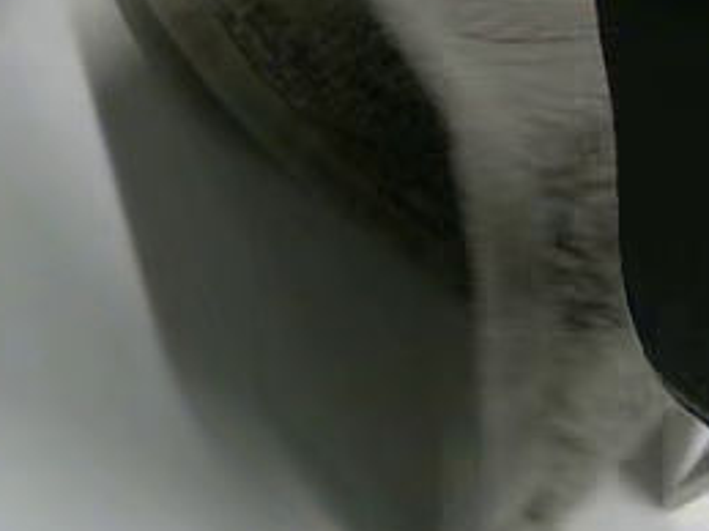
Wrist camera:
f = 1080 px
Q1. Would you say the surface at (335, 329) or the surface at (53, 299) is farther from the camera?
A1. the surface at (335, 329)

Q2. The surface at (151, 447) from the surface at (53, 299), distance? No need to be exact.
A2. 2 centimeters

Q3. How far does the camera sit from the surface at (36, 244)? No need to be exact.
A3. 13 centimeters

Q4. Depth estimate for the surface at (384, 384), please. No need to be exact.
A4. 15 centimeters

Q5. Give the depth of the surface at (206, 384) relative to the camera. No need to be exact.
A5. 14 centimeters

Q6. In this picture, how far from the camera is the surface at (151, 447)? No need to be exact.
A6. 13 centimeters

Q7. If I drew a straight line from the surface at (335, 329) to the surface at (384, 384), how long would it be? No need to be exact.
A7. 1 centimeter

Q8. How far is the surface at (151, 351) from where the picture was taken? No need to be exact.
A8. 13 centimeters

